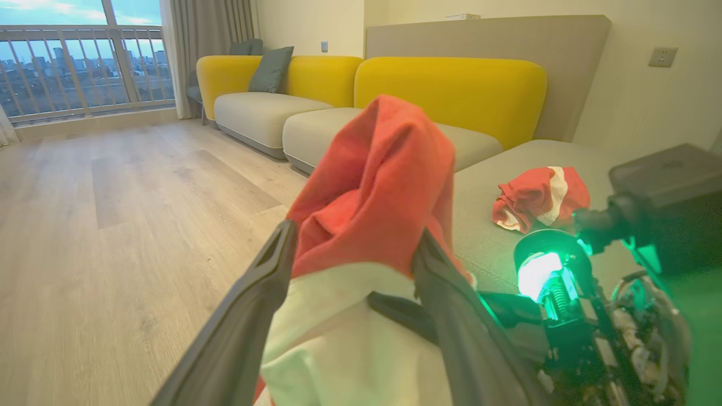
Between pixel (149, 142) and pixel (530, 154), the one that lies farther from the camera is pixel (149, 142).
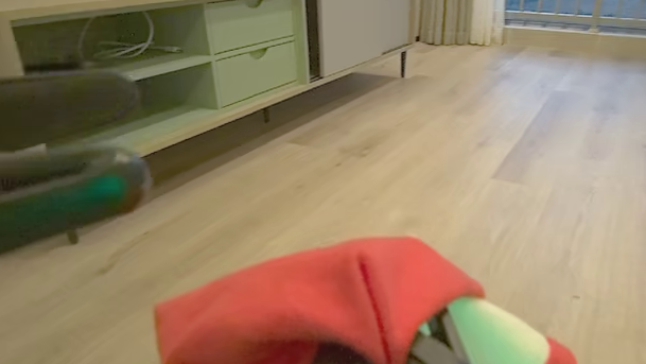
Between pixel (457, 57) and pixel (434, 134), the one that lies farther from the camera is pixel (457, 57).
